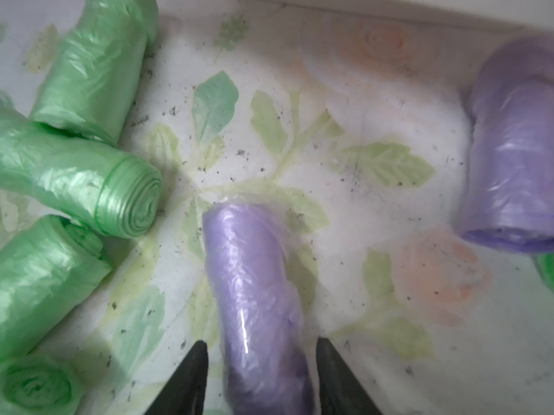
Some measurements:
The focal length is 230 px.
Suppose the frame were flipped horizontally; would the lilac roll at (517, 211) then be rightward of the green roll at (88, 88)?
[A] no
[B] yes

[A]

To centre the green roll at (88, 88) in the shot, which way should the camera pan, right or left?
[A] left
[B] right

[A]

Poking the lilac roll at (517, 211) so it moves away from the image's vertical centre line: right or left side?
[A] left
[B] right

[A]

